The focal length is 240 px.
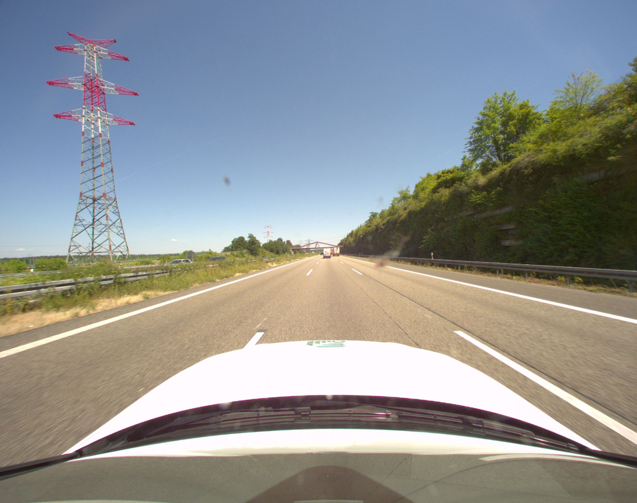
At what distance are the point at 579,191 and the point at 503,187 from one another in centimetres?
642

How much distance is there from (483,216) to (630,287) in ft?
44.7

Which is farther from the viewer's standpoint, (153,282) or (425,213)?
(425,213)

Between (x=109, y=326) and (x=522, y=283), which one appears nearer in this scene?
(x=109, y=326)

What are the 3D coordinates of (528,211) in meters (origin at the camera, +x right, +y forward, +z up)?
(13.19, 15.26, 2.46)

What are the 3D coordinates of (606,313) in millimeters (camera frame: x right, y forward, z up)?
(6745, 5676, -1485)

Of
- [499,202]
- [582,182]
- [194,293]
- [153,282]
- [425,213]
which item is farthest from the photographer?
[425,213]

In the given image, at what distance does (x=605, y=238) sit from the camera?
10785 millimetres

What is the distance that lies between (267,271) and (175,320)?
1500cm

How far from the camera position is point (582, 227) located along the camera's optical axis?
11.6 meters

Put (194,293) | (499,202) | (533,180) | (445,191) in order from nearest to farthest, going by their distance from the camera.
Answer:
(194,293) < (533,180) < (499,202) < (445,191)

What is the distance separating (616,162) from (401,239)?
30165mm

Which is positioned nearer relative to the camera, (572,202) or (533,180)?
(572,202)

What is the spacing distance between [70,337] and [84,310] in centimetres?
253

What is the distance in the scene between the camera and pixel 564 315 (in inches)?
213

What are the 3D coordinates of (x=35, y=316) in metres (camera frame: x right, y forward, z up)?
(-6.98, 5.79, -1.60)

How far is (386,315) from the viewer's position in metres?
5.76

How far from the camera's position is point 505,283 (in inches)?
410

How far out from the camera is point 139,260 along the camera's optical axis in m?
56.2

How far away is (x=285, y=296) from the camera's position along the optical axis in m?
8.23

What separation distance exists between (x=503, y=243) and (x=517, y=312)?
14.8m

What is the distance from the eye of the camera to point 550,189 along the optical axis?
45.8 feet

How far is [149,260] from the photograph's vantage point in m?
56.4
